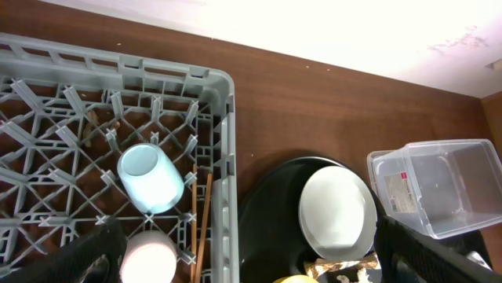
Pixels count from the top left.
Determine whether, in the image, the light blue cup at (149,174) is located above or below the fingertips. The light blue cup at (149,174) appears above the fingertips in the image.
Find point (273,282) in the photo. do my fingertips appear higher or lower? In the photo, the fingertips appear higher than point (273,282).
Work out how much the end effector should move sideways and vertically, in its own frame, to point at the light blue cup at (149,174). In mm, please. It's 121 mm left and 95 mm down in the gripper's frame.
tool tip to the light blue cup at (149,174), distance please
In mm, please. 239 mm in a straight line.
